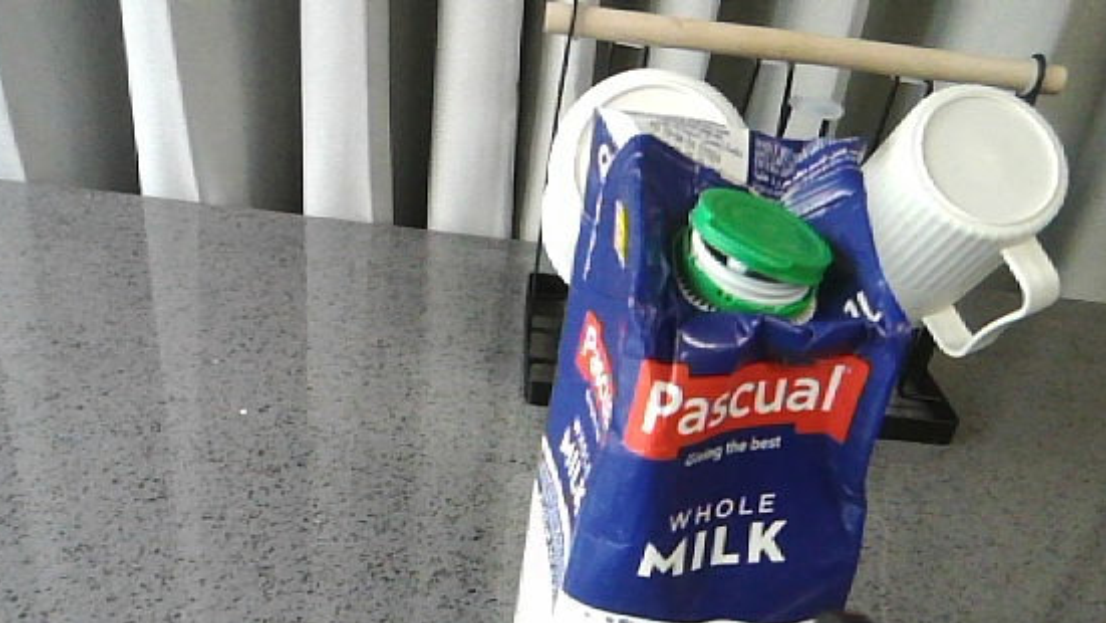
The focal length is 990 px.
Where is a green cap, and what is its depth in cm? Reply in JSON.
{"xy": [745, 226], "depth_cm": 19.8}
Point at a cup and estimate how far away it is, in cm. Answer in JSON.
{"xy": [968, 179], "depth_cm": 41.8}
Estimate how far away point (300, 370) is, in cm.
50.3
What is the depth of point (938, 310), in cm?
48.4
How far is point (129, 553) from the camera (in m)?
0.380
